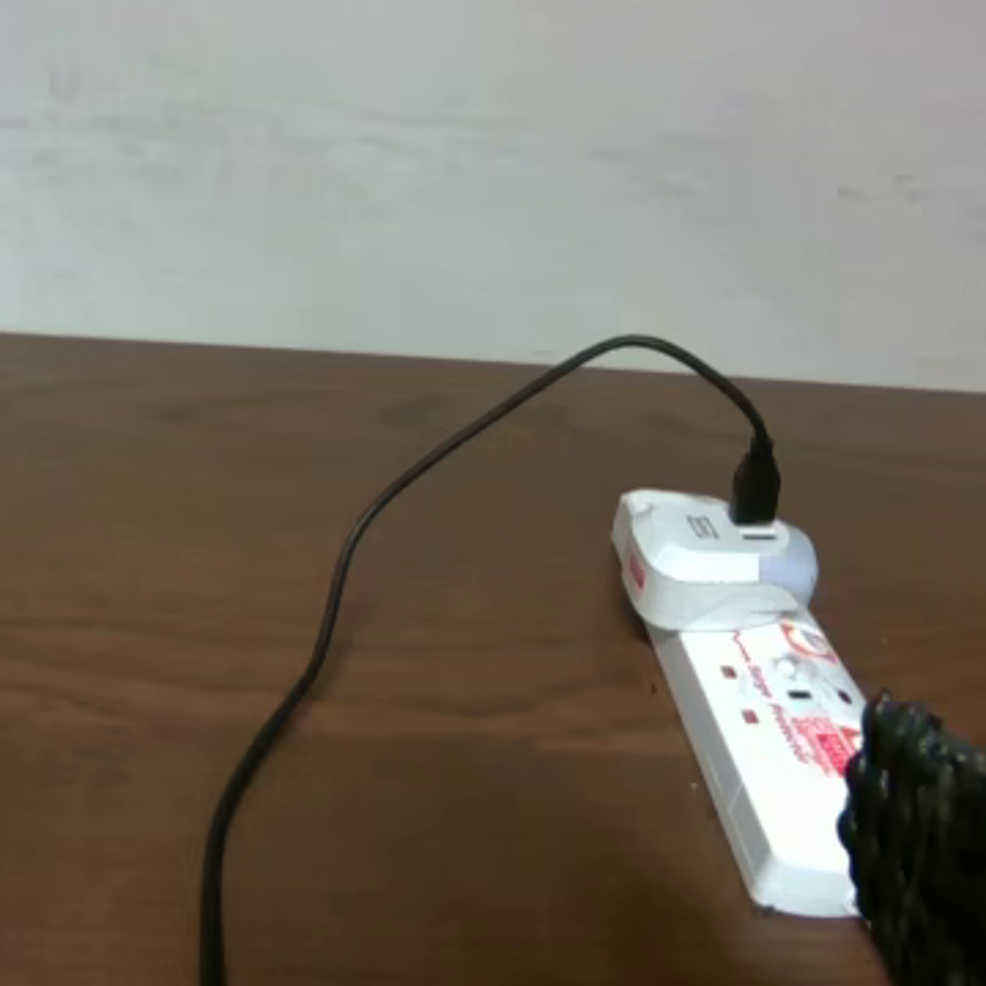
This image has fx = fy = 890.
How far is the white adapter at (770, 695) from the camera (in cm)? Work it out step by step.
Physical size ≈ 15.2 cm
Edges: (689, 496), (854, 899)
Apparent size = √((854 − 689)² + (899 − 496)²) = 435 px
Distance = focal length × physical size ÷ apparent size = 890 × 15.2 ÷ 435 = 31.1 cm
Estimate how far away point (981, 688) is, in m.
0.357
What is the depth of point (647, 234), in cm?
57.6
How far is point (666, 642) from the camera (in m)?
0.346
